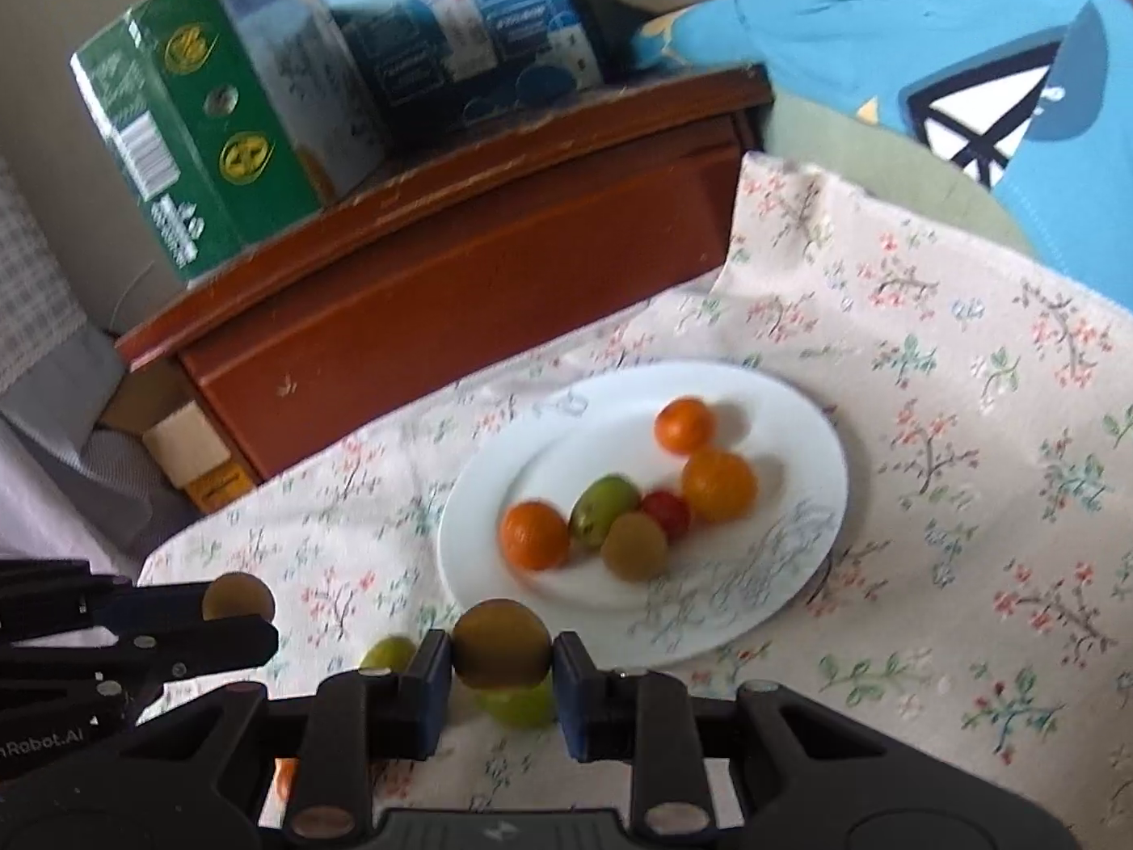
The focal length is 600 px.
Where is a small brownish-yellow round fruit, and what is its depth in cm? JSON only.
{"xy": [499, 637], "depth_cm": 14.1}
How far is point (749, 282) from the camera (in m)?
0.388
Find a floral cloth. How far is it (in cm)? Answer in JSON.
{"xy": [975, 615], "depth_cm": 17.5}
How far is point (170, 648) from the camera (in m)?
0.154
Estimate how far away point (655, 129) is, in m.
0.324
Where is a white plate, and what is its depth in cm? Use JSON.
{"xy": [733, 574], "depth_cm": 23.2}
